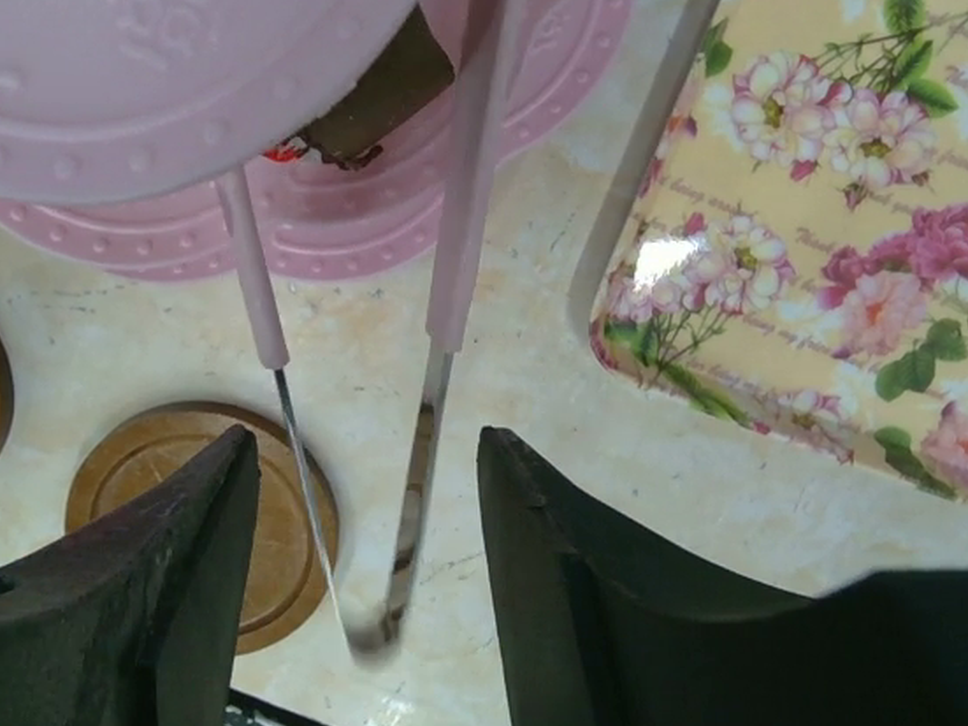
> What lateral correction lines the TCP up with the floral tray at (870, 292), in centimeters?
Right: 18.0 cm
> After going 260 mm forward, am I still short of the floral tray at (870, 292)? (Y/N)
N
